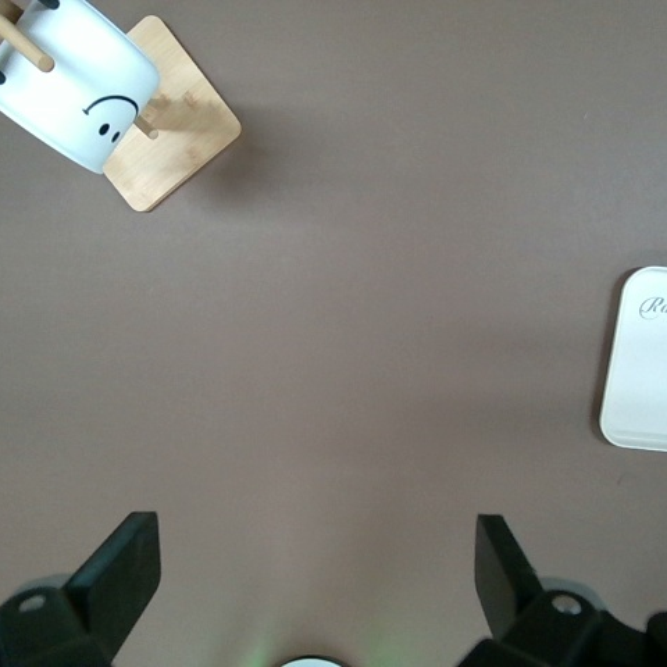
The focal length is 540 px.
left or right for the cup located at <79, 104>
[A] left
[B] right
Answer:
A
To aim the TCP right at the cup located at <79, 104>, is that up or down in the image?
[A] up
[B] down
Answer:
A
what depth is the cup located at <79, 104> at
[A] 9 centimetres
[B] 35 centimetres
[C] 15 centimetres
[D] 23 centimetres
Answer:
B
